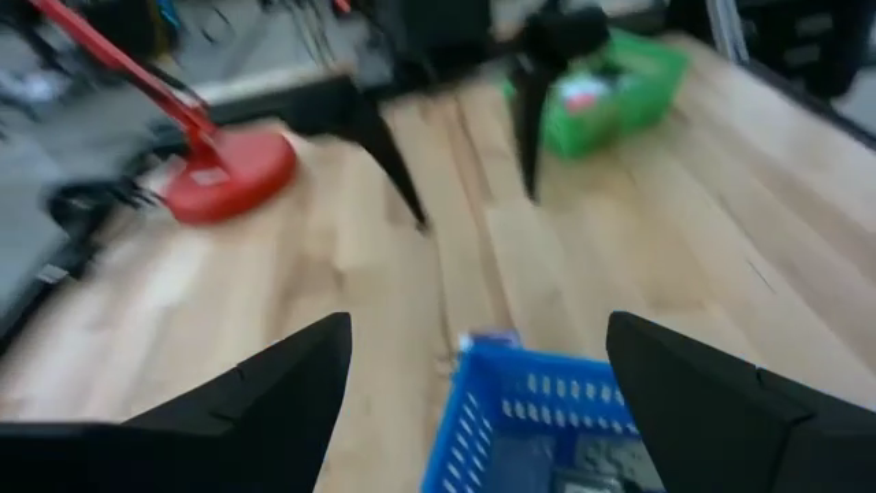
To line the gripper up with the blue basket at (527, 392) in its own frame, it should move 0.03 m right and 0.09 m down.
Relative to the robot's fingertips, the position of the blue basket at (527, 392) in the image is lower.
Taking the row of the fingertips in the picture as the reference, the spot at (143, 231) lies above it.
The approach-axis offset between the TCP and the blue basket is 0.09 m.
